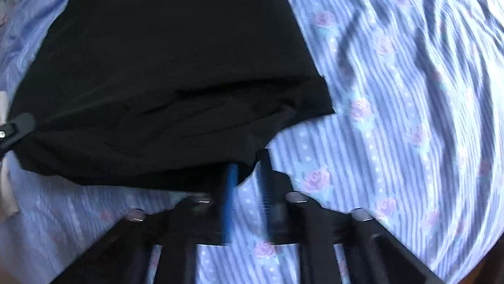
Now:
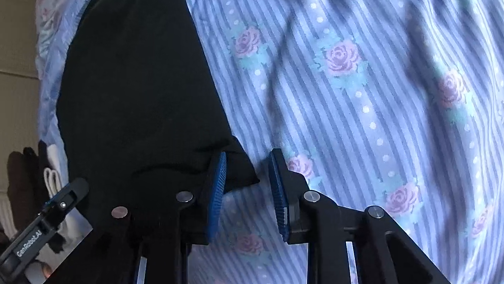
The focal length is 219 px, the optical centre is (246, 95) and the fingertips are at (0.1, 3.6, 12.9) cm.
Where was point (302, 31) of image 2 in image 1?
[364, 24]
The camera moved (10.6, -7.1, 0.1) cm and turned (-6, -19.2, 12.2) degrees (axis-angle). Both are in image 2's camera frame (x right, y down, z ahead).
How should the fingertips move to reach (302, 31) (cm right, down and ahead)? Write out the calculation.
Same point in image 1: (364, 24)
Lens distortion: too large to triangulate
Depth by eye ≈ 12.0 cm
Right of the camera ≈ 3.3 cm
Down from the camera ≈ -3.7 cm
Offset = (right, down, depth) - fingertips = (3.3, -3.7, 12.0) - (0.1, 3.6, 12.9) = (3.2, -7.3, -0.9) cm
Between the fingers? no
